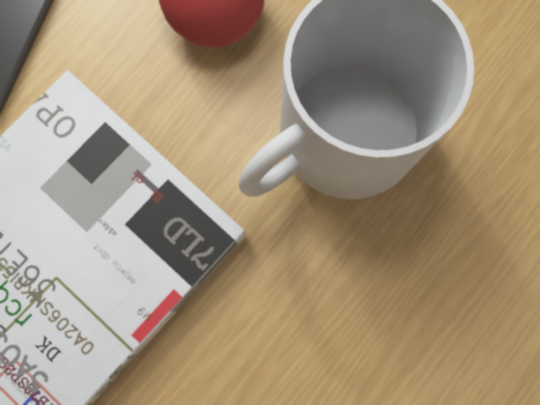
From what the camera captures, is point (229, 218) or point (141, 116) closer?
point (229, 218)

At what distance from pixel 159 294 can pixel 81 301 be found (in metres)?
0.043

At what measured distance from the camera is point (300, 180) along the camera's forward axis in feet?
1.295

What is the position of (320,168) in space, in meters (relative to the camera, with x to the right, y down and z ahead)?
(0.026, -0.017, 0.339)

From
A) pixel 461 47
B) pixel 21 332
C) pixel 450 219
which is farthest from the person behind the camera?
pixel 450 219

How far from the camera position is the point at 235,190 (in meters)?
0.394

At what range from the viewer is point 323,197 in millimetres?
393

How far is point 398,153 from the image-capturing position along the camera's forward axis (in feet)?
0.944

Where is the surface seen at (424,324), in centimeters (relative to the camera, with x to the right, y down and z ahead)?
(8.8, 7.0, 38.1)

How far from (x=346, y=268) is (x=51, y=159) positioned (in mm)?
179

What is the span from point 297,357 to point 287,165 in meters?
0.109

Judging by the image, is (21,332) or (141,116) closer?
(21,332)

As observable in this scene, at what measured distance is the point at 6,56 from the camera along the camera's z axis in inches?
15.71

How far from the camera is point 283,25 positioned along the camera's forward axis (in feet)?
1.348

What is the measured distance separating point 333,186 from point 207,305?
100 millimetres

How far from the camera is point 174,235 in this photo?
0.369 metres

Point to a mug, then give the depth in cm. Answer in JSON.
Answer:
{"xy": [364, 95], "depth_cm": 39.9}

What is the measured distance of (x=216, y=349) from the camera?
1.242 feet
